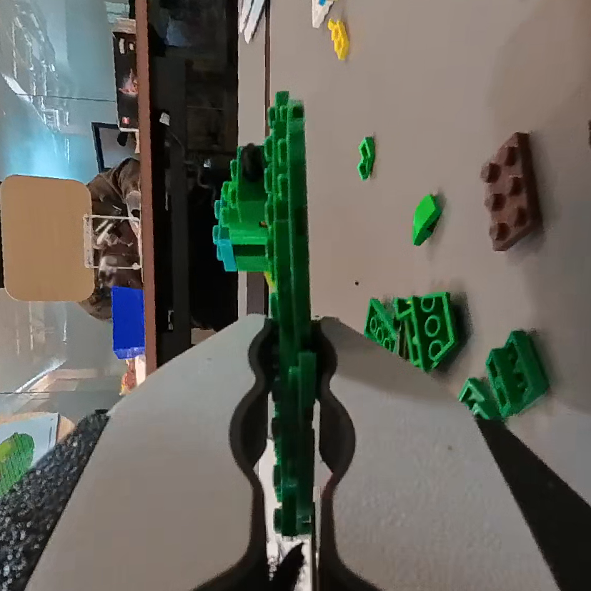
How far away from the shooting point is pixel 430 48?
0.200 metres

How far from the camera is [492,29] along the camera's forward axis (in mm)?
165

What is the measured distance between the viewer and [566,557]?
69mm

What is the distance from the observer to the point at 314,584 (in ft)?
1.019

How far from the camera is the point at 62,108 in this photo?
379.2 centimetres

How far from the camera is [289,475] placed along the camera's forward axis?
111mm

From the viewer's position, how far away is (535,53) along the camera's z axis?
0.145 metres

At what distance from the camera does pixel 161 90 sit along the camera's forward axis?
171.7 centimetres
